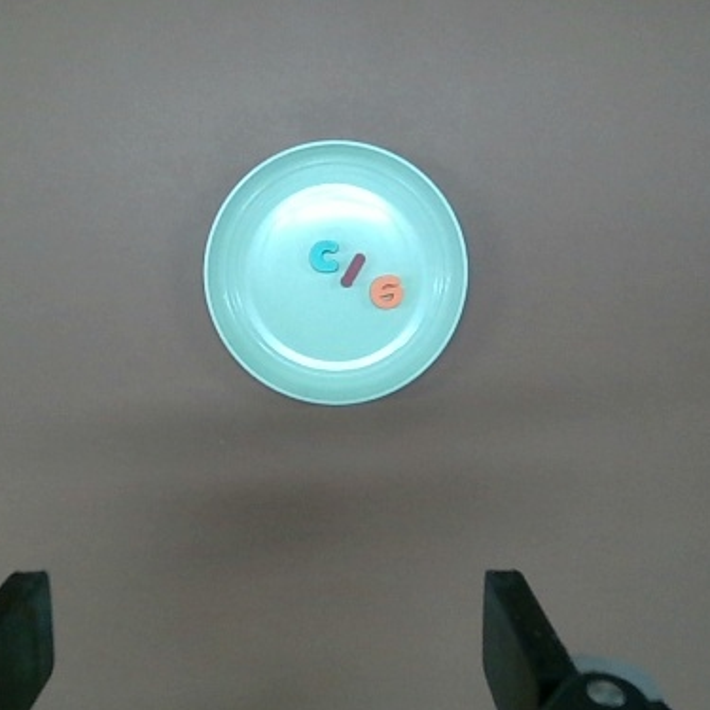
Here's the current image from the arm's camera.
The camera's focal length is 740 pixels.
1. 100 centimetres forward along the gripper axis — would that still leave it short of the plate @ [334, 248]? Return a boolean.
False
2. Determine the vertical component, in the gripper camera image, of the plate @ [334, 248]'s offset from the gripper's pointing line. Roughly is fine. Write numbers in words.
Seven centimetres up
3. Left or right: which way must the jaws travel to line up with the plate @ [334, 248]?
Right
